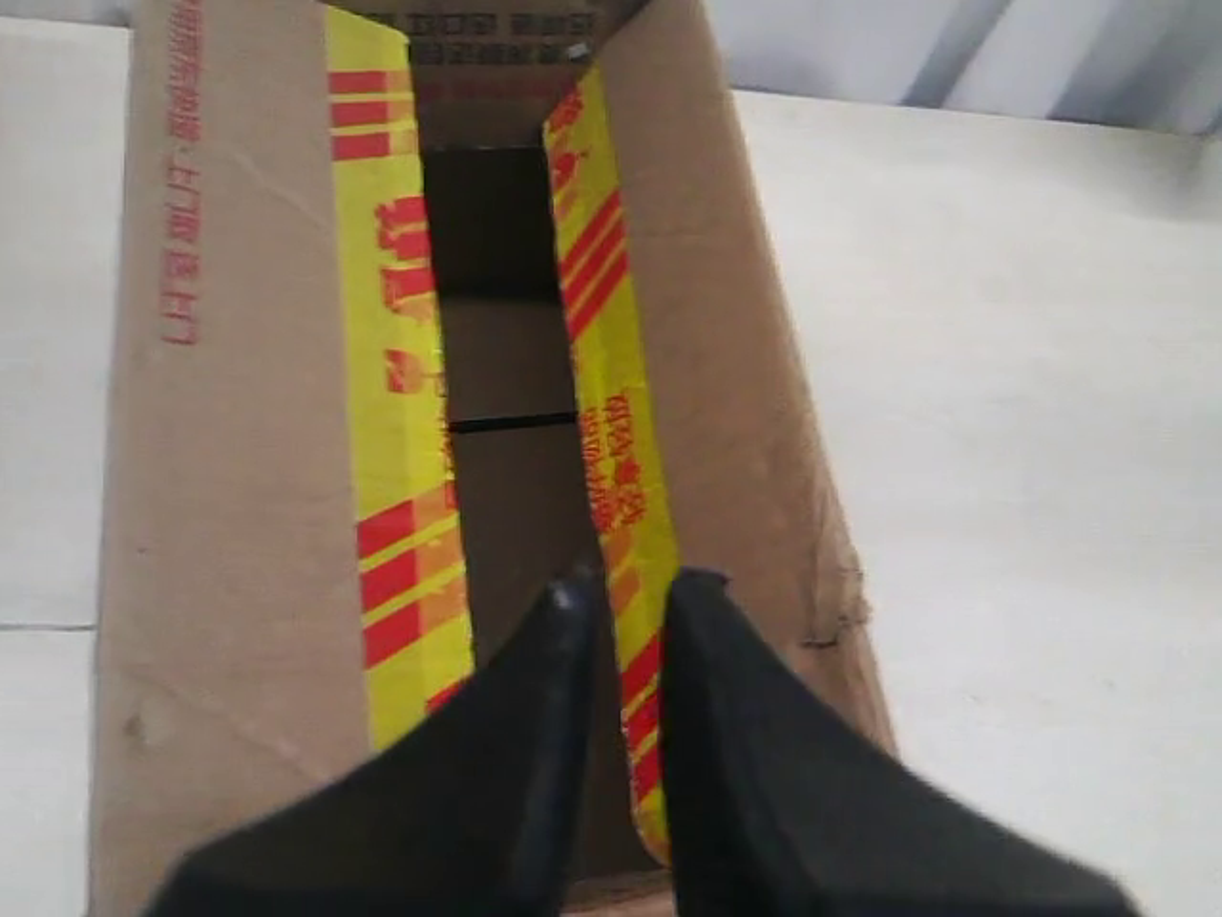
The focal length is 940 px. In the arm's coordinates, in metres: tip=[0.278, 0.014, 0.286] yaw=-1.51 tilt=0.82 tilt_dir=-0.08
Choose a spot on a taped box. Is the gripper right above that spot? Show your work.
Taped box: at (455, 339)
Spot straight below the gripper: (483, 823)
Offset right in the picture ≈ -0.030 m
Offset up in the picture ≈ 0.238 m
Picture right, in the arm's axes = (cos(yaw), sin(yaw)) = (cos(-1.51), sin(-1.51)) = (0.061, -0.998)
Picture up, in the arm's axes = (-sin(yaw), cos(yaw)) = (0.998, 0.061)
Move = offset right × picture right + offset up × picture up = -0.030 × (0.061, -0.998) + 0.238 × (0.998, 0.061) = (0.236, 0.044) m
Target = tip + move = (0.278, 0.014) + (0.236, 0.044) = (0.514, 0.058) m
Distance to move = √(0.236² + 0.044²) = 0.240 m
Lined up (within 0.02 m)? 0.240 ≥ 0.02, so no
